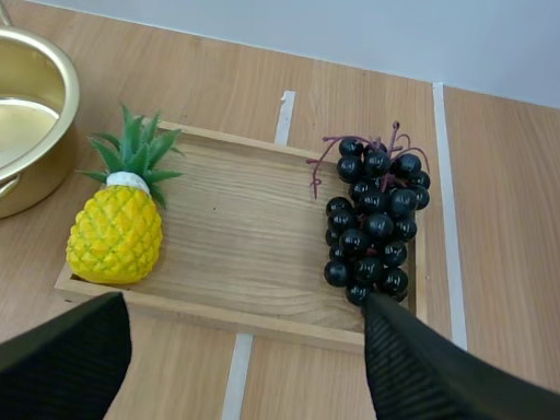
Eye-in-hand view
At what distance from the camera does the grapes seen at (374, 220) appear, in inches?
12 inches
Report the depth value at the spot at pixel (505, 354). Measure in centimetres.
33 centimetres
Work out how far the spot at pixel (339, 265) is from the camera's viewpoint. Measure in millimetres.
300 millimetres
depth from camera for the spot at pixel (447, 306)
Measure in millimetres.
341 millimetres
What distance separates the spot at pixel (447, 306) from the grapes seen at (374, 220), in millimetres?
106 millimetres
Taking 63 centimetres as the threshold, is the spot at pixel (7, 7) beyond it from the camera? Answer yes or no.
no
